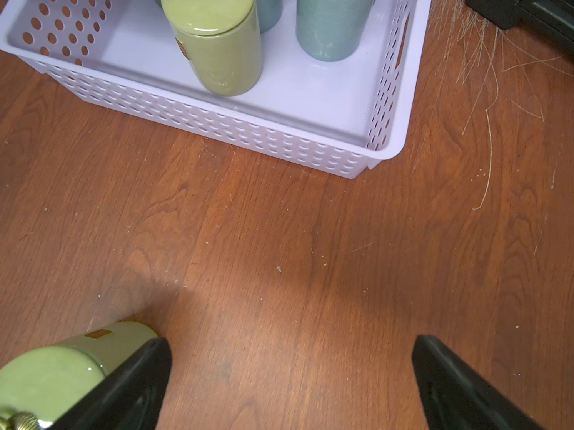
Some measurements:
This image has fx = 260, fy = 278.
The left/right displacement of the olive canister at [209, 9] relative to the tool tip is 7.0 centimeters left.
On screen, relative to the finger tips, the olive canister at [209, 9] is higher.
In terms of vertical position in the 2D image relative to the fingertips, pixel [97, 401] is further down.
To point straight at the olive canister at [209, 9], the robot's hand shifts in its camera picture up.
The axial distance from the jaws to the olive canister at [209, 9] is 18.6 centimeters.
